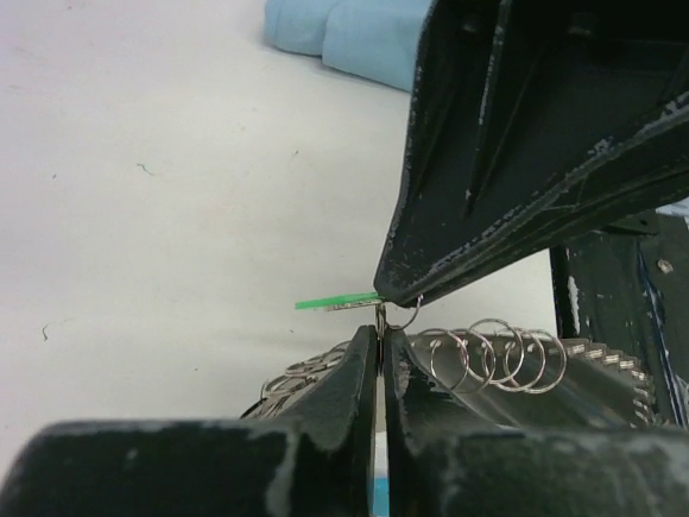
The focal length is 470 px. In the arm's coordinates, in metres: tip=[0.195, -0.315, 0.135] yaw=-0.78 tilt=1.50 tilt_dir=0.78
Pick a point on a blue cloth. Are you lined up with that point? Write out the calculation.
Blue cloth: at (362, 32)
Going straight down, the gripper lands at: (379, 334)
Gap right in the picture ≈ -0.008 m
Gap up in the picture ≈ 0.344 m
Picture right, in the arm's axes = (cos(yaw), sin(yaw)) = (cos(-0.78), sin(-0.78)) = (0.711, -0.703)
Picture up, in the arm's axes = (-sin(yaw), cos(yaw)) = (0.703, 0.711)
Move = gap right × picture right + gap up × picture up = -0.008 × (0.711, -0.703) + 0.344 × (0.703, 0.711) = (0.236, 0.250) m
Goal = tip + move = (0.195, -0.315) + (0.236, 0.250) = (0.431, -0.065) m
Length of the move = √(0.236² + 0.250²) = 0.344 m
Lined up (within 0.02 m)? 0.344 ≥ 0.02, so no
